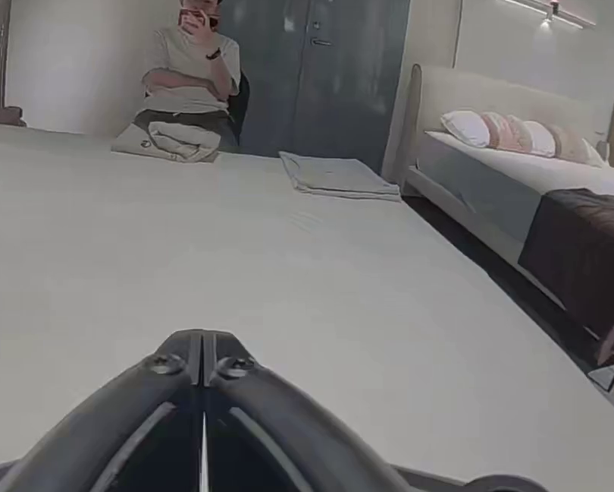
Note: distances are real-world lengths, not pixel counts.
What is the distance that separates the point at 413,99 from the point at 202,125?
1835 mm

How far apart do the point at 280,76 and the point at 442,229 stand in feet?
4.791

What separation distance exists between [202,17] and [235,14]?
3.739ft

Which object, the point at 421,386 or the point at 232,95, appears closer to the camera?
the point at 421,386

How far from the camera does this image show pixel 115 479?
0.064 metres

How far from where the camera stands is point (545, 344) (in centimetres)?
62.3

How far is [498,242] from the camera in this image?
2.018 meters

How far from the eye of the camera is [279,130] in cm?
292.2

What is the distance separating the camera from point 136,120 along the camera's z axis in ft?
5.053

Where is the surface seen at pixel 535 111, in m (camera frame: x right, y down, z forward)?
(1.849, -0.934, 3.045)

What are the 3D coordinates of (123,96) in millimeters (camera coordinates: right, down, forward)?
(-1213, -975, 2561)

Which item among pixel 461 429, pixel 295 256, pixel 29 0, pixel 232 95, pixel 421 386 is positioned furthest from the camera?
pixel 29 0

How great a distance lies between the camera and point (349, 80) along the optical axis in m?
2.876

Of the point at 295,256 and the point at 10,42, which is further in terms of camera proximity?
the point at 10,42

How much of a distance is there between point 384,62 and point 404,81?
0.209m

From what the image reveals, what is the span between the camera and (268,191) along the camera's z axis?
1.044m

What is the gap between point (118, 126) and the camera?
2.636 meters

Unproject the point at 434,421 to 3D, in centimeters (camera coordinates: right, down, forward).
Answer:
(14.5, 19.6, 45.2)

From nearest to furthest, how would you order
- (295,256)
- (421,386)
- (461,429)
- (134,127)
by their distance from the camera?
(461,429)
(421,386)
(295,256)
(134,127)

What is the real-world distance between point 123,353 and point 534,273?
1.753m

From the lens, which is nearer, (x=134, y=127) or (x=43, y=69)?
(x=134, y=127)

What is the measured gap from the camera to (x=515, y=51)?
3.013 m

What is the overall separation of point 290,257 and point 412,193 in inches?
96.13
